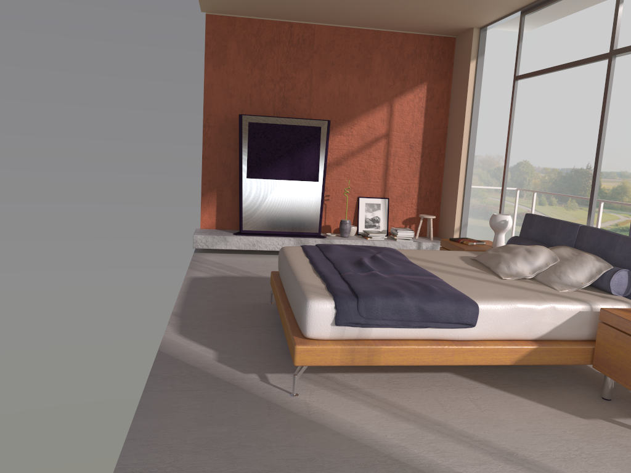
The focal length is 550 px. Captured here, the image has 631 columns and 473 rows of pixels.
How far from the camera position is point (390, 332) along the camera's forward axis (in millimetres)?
3287

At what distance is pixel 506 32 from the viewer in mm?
22829

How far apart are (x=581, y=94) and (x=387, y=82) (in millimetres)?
17217

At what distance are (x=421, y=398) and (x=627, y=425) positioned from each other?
1.14 metres

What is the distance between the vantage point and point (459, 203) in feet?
24.8

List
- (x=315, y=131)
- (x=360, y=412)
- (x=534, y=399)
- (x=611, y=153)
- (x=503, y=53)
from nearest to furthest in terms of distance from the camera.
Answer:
(x=360, y=412) → (x=534, y=399) → (x=315, y=131) → (x=611, y=153) → (x=503, y=53)

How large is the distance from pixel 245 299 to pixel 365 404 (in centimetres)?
231

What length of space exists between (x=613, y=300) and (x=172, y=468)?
288 cm

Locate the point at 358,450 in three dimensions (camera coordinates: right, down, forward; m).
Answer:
(0.21, 1.03, 2.64)

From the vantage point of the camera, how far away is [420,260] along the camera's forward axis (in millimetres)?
4592

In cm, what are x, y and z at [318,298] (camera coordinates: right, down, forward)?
(2, 37, 324)

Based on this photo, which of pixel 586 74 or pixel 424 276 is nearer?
pixel 424 276

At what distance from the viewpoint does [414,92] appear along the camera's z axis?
25.6ft

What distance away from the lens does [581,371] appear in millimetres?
3841

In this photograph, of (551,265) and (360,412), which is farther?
(551,265)

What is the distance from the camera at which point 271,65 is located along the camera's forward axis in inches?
293

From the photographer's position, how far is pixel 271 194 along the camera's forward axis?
7264 mm

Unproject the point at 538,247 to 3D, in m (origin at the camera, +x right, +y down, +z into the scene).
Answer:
(1.72, 0.09, 4.20)

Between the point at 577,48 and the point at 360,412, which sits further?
the point at 577,48

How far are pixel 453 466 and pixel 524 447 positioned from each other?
0.46 m

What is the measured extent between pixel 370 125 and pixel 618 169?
17407mm

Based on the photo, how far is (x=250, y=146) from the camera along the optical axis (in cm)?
716

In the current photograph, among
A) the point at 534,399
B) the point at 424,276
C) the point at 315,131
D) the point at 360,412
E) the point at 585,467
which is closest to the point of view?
the point at 585,467
